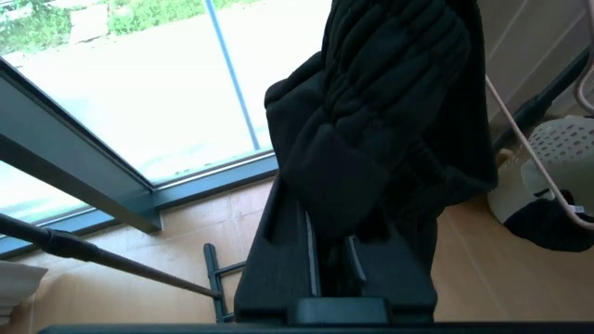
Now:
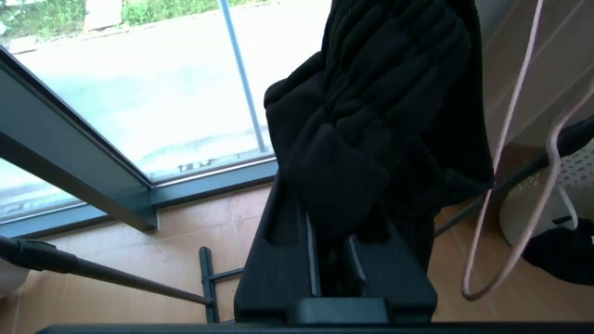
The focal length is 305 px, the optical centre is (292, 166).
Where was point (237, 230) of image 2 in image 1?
[238, 226]
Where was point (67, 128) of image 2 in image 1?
[71, 137]
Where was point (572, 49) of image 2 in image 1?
[535, 33]
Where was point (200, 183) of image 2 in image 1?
[200, 183]
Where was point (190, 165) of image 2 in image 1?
[189, 167]
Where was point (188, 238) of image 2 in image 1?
[192, 237]
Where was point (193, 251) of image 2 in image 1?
[197, 248]
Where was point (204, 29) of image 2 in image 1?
[195, 35]
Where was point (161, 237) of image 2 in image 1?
[165, 237]
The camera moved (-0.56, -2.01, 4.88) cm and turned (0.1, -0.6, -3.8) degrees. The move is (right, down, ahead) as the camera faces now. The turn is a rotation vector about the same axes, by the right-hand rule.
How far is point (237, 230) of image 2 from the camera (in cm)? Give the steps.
Match in image 1: (238, 226)
Lens distortion: small
Without the rotation = (238, 226) rotated by (-0.1, 0.6, 3.8) degrees = (237, 223)
Shift in y = 223 - 230 = -7 px, too small to triangulate
Depth by eye: about 114.3 cm
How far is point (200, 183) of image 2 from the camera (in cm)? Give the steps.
Match in image 1: (200, 183)
Lens distortion: small
Without the rotation = (200, 183) rotated by (-0.1, 0.6, 3.8) degrees = (203, 177)
Shift in y = 177 - 183 = -6 px, too small to triangulate
Depth by eye: about 116.5 cm
